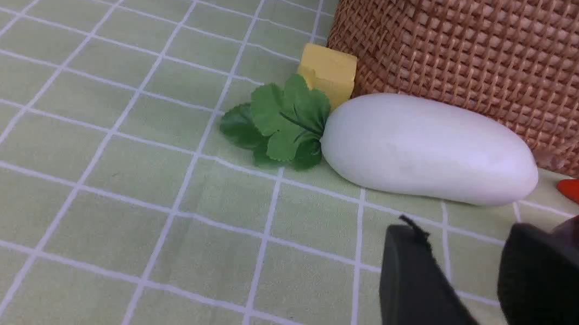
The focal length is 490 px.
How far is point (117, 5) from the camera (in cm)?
34.6
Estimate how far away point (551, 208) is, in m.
0.293
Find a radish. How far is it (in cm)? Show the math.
Pixel: (425, 148)
Edge pixels: (324, 131), (537, 166)
Apparent size = √((537 - 324)² + (166 - 131)²) = 216 px
Physical size ≈ 11.4 cm
Distance = focal length × physical size / apparent size = 490 × 11.4 / 216 = 25.9 cm
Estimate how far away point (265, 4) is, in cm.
39.2
